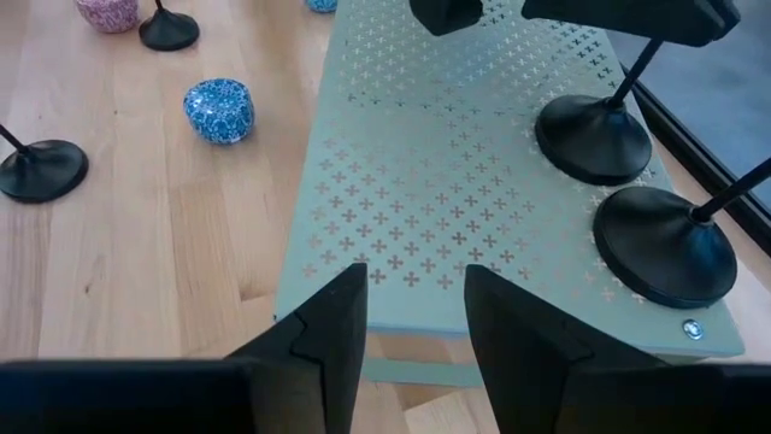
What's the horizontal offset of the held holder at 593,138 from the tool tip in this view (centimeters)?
right by 10.8 centimeters
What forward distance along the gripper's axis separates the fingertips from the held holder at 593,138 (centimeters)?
12.6 centimeters
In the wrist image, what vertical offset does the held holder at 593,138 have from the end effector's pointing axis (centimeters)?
up by 1.9 centimeters
